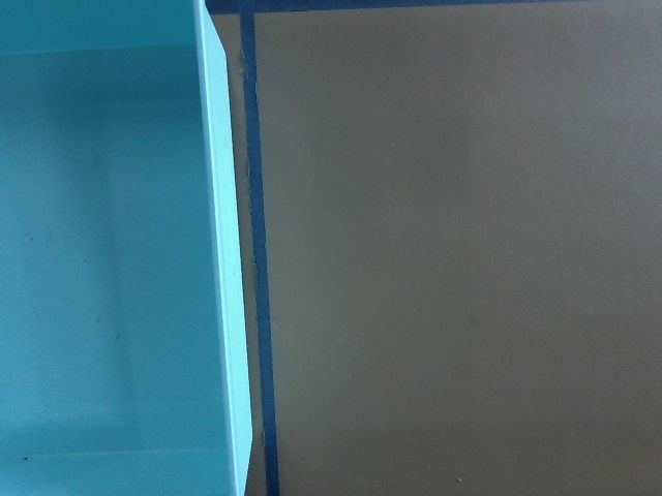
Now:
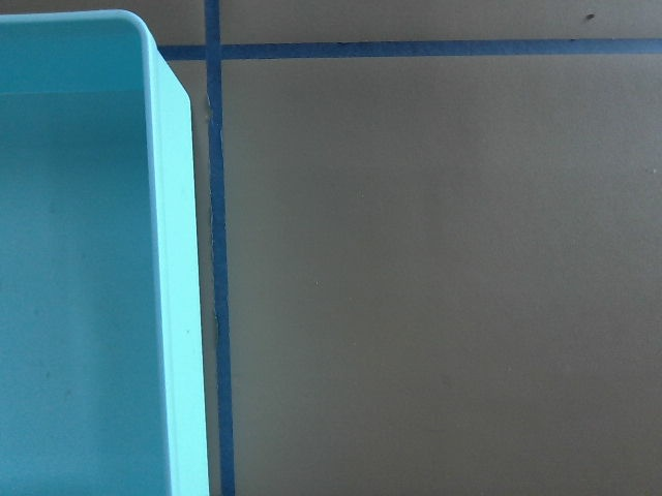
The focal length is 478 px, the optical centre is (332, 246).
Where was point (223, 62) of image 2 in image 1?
[256, 15]
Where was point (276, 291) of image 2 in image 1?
[311, 239]
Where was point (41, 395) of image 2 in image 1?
[93, 340]
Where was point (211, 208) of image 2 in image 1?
[248, 159]
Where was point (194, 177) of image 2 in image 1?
[231, 129]
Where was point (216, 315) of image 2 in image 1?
[255, 262]
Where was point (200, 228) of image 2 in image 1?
[237, 179]
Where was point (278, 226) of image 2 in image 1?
[312, 176]
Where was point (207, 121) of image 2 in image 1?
[242, 74]
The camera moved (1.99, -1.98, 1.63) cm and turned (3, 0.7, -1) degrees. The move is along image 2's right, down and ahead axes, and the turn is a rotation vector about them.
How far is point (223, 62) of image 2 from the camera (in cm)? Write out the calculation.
In image 1: (256, 15)
Lens distortion: small
Without the rotation = (256, 15) rotated by (-3, -0.7, 1) degrees = (256, 43)
Disparity in x = 256 - 223 = 33 px
Pixels from centre = 256 - 332 = -76 px
Depth = (focal length * move right - pixels from centre * move ahead) / disparity = (478 * 1.99 - (-76) * 1.63) / 33 = (951.22 - (-123.88)) / 33 = 1075.1 / 33 = 32.6 cm
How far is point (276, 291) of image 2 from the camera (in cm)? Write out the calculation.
In image 1: (311, 239)
Lens distortion: small
Without the rotation = (311, 239) rotated by (-3, -0.7, 1) degrees = (305, 264)
Disparity in x = 305 - 276 = 29 px
Pixels from centre = 305 - 332 = -27 px
Depth = (focal length * move right - pixels from centre * move ahead) / disparity = (478 * 1.99 - (-27) * 1.63) / 29 = (951.22 - (-44.01)) / 29 = 995.23 / 29 = 34.3 cm
